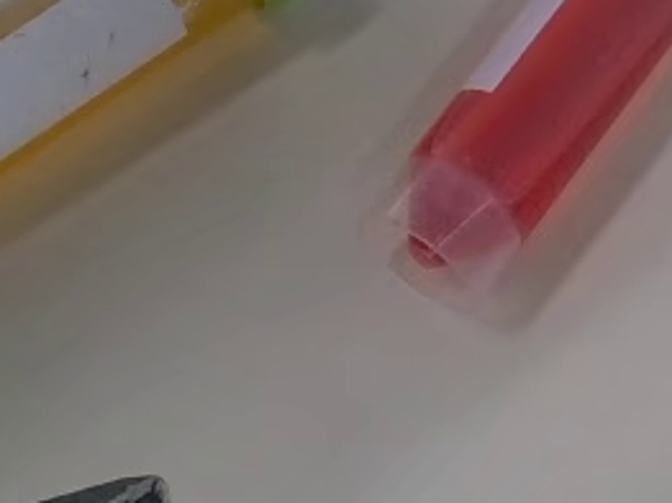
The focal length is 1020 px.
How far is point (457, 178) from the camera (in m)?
0.195
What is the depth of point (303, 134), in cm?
21.3
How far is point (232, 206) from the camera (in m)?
0.208
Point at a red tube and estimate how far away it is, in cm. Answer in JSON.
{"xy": [493, 165], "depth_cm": 19.6}
